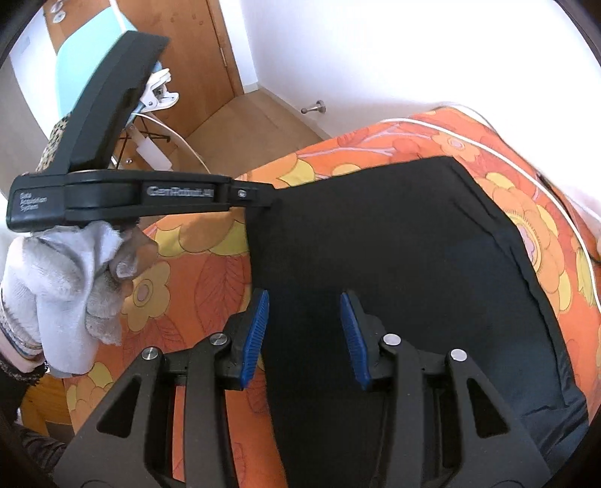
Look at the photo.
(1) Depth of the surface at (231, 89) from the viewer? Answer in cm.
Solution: Close to 107.8 centimetres.
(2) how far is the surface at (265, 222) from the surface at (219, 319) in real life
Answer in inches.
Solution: Looks like 3.2 inches.
